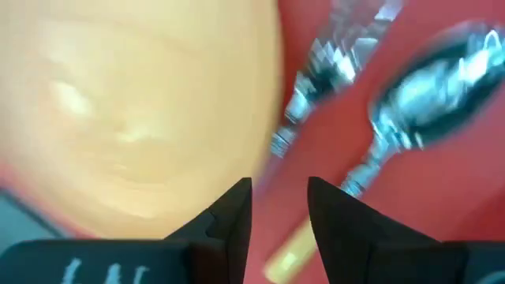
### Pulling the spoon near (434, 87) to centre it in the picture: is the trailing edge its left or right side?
Right

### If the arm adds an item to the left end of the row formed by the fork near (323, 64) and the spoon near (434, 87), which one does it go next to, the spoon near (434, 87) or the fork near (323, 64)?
The fork

